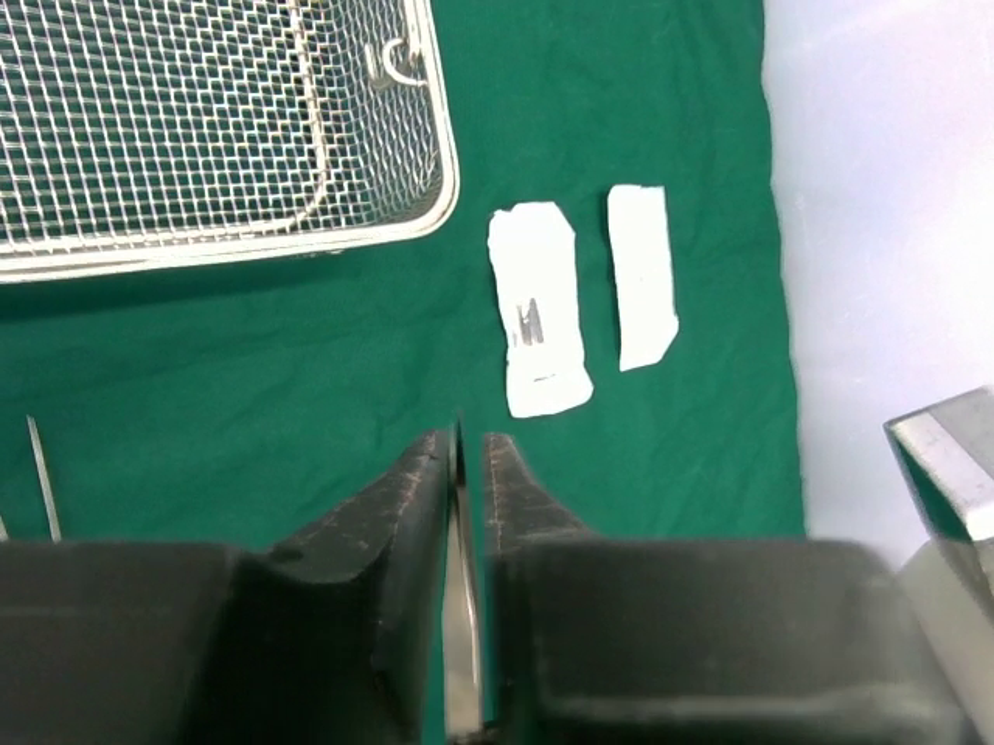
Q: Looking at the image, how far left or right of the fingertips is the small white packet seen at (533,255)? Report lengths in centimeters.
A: 3.1 cm to the right to line up with the small white packet seen at (533,255).
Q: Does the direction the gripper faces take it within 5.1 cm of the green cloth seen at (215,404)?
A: no
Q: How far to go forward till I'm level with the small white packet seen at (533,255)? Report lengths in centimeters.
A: I'd say 18.5 cm.
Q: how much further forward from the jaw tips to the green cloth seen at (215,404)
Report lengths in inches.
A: 2.6 in forward.
